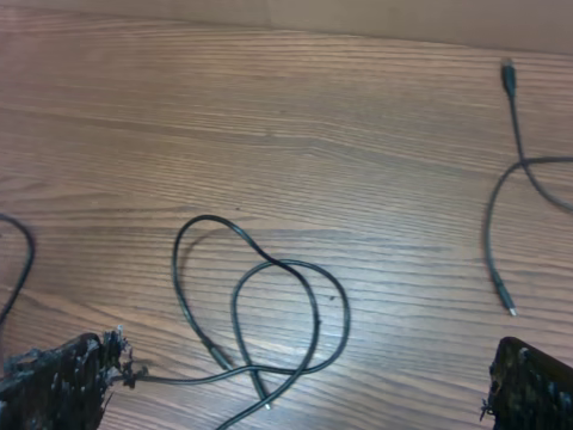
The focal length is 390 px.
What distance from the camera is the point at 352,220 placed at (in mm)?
398

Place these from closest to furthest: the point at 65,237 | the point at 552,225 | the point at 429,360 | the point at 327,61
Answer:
the point at 429,360, the point at 552,225, the point at 65,237, the point at 327,61

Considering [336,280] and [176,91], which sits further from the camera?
[176,91]

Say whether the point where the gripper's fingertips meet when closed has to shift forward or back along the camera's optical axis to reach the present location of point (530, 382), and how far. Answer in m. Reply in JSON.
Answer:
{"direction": "back", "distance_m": 0.018}

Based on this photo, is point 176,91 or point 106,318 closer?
point 106,318

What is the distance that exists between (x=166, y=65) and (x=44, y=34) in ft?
0.655

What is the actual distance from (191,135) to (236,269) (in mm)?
173

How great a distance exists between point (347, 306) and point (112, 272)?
0.247 m

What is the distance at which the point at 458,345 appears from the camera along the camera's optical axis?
1.129ft

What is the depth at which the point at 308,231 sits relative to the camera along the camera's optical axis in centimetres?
40.1

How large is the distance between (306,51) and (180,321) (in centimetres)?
34.7

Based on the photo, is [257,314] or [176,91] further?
[176,91]

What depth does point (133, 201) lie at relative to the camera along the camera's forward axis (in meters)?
0.442

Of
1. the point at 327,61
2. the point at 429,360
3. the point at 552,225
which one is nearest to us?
the point at 429,360

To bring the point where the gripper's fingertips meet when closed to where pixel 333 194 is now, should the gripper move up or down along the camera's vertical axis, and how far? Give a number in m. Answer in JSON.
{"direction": "up", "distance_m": 0.057}

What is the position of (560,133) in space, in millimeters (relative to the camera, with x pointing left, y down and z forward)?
(-295, -88, 398)

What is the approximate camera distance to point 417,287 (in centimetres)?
36.7

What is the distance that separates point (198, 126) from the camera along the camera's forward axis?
0.464 meters

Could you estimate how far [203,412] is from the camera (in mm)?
357

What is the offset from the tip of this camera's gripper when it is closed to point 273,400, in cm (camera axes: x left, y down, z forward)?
(1.6, 13.4, 25.7)

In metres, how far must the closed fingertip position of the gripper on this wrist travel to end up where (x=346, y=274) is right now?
0.292

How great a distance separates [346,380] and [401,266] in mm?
118

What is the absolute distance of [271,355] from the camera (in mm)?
365

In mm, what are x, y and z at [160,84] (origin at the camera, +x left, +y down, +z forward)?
(158, -165, 494)

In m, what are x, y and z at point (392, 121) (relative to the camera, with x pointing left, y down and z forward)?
(-0.119, -0.106, 0.431)

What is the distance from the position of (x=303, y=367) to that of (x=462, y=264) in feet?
0.592

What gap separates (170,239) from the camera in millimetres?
420
